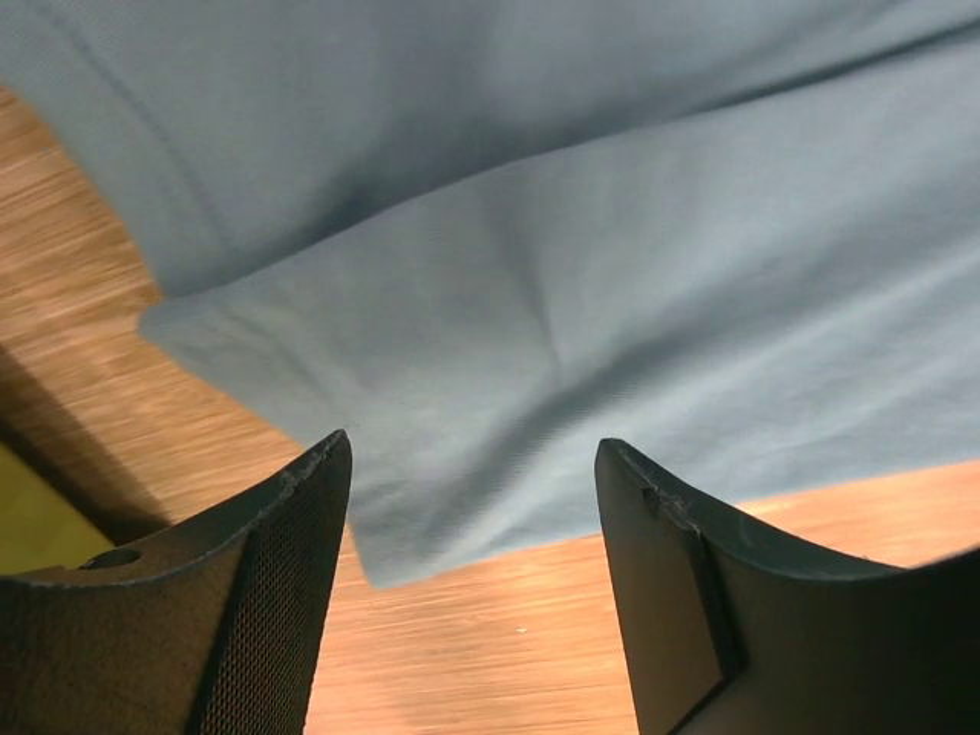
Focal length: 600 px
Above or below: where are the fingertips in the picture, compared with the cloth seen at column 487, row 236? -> The fingertips appear below the cloth seen at column 487, row 236 in the picture.
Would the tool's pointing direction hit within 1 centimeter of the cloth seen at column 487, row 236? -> No
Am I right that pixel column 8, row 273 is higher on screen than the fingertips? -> Yes.
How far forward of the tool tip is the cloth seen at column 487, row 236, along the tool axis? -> The gripper's remaining advance to be level with the cloth seen at column 487, row 236 is 4 centimeters.
